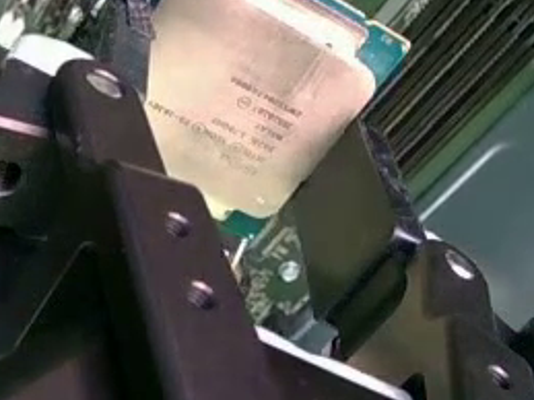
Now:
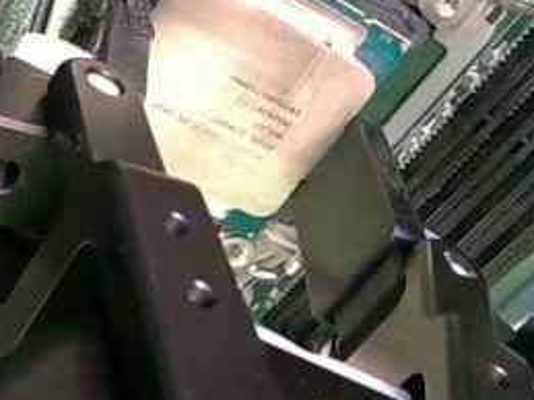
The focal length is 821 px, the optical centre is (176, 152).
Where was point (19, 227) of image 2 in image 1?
on the gripper
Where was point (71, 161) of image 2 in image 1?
on the gripper
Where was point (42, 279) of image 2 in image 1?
on the gripper
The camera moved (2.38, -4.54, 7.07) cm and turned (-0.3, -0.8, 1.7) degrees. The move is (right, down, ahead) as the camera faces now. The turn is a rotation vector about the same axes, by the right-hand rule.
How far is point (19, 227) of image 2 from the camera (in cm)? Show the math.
In image 1: it moves with the camera, so can't triangulate
Estimated depth ≈ 11.3 cm
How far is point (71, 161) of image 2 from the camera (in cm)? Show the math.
In image 1: it moves with the camera, so can't triangulate
Estimated depth ≈ 10.3 cm
